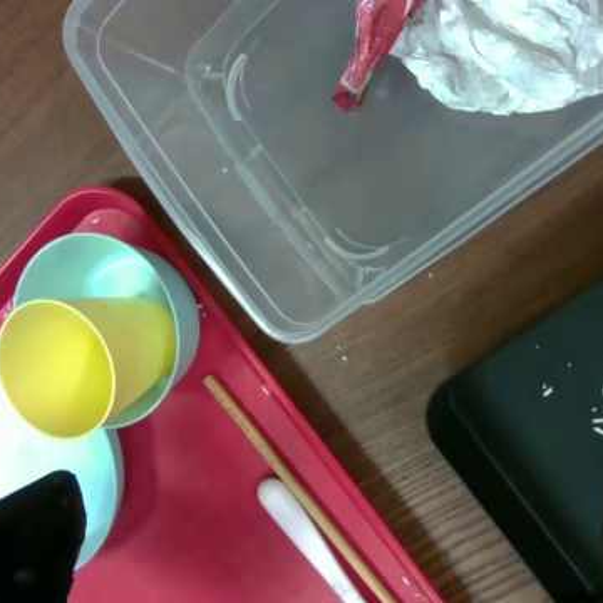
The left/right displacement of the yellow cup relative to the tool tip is 14.8 cm to the left.
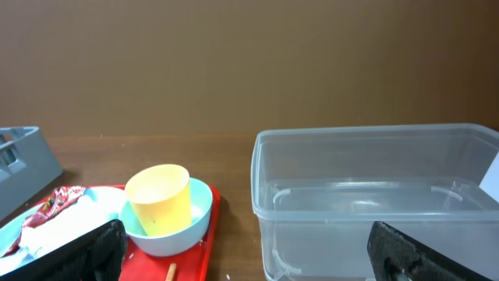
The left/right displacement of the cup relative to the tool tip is 11.3 cm to the left.
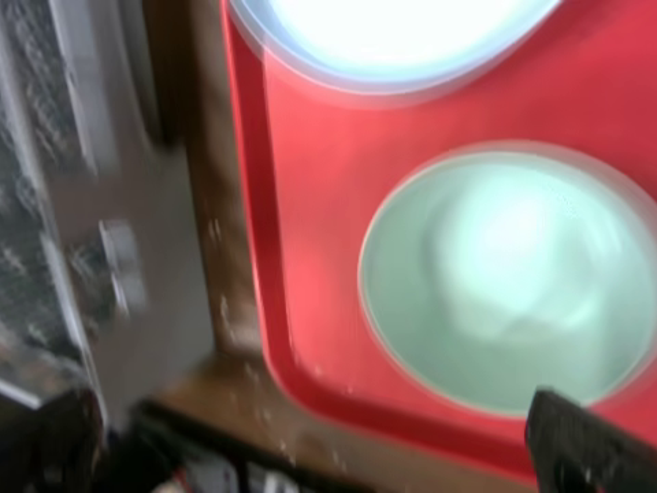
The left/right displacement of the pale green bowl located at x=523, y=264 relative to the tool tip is 10.2 cm to the right.
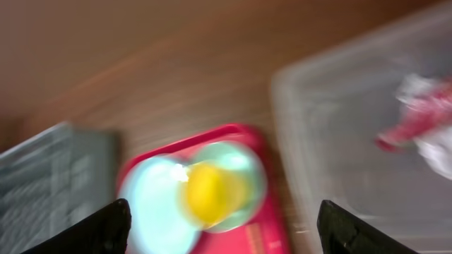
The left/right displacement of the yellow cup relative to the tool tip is 0.9 cm to the left.
